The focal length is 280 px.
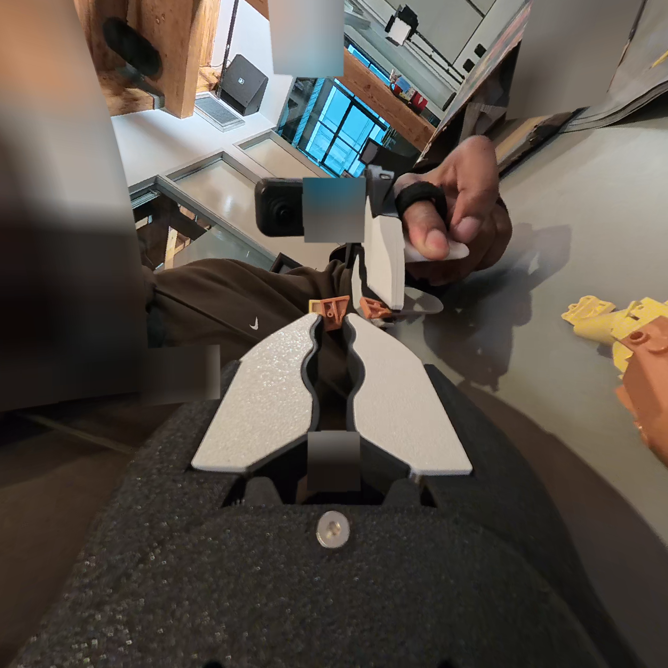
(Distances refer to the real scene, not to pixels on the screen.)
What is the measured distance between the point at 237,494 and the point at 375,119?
6.133 metres

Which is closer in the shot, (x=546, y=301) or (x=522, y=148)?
(x=546, y=301)

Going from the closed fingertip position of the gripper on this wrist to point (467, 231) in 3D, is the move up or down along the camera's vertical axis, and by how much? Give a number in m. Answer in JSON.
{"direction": "up", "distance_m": 0.051}

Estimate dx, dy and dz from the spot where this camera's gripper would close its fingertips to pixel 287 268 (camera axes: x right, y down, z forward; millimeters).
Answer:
(-138, -189, 698)

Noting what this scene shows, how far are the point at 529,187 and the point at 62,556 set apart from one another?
462 millimetres

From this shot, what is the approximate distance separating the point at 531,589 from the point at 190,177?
3.394 m

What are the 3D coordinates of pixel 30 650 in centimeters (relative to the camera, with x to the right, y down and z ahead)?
(-4.4, 4.6, 4.1)

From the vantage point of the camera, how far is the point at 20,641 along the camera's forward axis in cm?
15.2

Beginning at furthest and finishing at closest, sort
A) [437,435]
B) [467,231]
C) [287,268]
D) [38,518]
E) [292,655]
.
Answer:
[287,268] → [38,518] → [467,231] → [437,435] → [292,655]

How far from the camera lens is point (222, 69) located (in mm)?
3305

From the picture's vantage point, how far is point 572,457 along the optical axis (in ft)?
0.385

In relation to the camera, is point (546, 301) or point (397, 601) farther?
point (546, 301)

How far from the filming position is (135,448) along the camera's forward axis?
0.229 meters

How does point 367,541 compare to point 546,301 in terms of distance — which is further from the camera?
point 546,301

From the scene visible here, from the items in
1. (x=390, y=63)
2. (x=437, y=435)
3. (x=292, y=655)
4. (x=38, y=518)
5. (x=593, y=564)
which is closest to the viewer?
(x=292, y=655)

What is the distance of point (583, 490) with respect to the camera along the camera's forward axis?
0.108m

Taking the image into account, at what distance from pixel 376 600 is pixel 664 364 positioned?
0.307 feet

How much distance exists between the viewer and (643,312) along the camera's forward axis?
9.7 cm

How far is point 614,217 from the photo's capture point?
6.51 inches

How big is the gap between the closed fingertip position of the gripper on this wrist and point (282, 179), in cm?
14.4

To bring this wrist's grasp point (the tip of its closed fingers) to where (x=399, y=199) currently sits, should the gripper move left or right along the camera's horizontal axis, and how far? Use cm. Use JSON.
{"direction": "right", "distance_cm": 4.0}

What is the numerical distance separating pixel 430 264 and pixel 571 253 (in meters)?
0.085

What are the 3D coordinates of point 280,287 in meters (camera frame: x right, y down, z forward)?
(-0.081, -0.071, 0.425)

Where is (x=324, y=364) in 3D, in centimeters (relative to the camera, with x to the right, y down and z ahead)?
(-1.2, 3.8, 35.1)

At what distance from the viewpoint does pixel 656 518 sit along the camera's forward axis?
0.292 ft

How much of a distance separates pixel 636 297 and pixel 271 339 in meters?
0.168

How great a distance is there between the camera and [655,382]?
0.074 m
